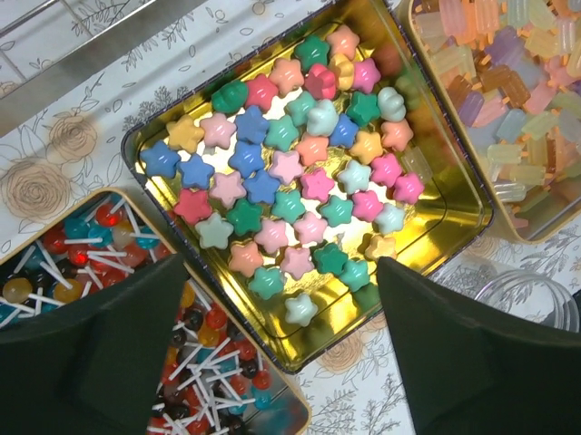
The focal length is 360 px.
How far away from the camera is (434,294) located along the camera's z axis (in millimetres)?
98

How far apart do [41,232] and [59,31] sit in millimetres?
127

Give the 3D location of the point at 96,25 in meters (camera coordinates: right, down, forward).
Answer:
(-0.115, -0.121, 0.217)

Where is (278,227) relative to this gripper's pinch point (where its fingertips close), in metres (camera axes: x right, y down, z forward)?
(-0.002, -0.013, 0.090)

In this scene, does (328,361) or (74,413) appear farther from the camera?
(328,361)

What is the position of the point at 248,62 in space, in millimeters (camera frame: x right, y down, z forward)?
(-20, -89, 200)

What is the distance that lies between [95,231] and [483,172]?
0.244 metres

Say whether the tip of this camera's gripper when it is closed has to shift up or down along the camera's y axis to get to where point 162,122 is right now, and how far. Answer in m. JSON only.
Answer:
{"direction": "up", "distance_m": 0.074}

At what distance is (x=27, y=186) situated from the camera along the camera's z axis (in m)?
0.219

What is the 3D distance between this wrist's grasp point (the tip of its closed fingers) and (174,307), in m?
0.045

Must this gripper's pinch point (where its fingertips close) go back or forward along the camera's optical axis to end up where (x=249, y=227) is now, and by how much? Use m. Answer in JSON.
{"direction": "forward", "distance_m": 0.082}

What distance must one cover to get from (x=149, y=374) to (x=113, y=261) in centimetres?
12.4

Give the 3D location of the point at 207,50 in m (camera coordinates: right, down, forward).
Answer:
(-0.050, -0.112, 0.232)

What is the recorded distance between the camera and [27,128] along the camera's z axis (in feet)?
0.706

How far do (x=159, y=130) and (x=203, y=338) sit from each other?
5.44 inches

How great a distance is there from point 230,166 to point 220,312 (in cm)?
9.8

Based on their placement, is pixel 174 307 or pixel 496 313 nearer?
pixel 496 313

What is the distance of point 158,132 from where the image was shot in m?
0.220

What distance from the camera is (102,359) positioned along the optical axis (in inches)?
3.26

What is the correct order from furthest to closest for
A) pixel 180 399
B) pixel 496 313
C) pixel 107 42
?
pixel 180 399 → pixel 107 42 → pixel 496 313

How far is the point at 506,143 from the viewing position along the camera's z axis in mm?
276

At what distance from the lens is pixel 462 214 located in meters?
0.250

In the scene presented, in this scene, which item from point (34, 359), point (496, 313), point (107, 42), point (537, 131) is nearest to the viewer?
point (34, 359)

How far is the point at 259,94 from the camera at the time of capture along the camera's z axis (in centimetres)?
22.6

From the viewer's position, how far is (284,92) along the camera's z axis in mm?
232

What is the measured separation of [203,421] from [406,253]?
7.31 inches

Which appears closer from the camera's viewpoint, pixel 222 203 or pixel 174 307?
pixel 174 307
